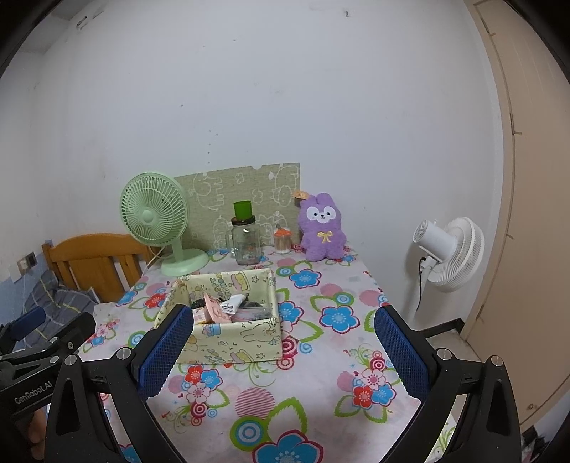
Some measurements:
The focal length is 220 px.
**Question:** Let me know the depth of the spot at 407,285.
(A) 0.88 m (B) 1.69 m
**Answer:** (A) 0.88 m

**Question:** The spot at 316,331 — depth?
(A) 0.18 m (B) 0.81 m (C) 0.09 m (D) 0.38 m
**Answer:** (D) 0.38 m

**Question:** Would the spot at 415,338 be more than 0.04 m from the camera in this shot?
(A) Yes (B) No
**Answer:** (A) Yes

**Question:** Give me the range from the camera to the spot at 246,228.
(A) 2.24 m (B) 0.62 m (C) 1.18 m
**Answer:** (B) 0.62 m

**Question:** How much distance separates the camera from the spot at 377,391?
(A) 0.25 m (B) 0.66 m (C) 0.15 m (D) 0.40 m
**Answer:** (A) 0.25 m

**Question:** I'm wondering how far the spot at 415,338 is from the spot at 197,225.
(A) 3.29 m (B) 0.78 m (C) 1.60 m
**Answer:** (B) 0.78 m

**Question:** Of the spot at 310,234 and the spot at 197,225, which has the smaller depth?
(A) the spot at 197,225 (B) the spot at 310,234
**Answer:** (B) the spot at 310,234

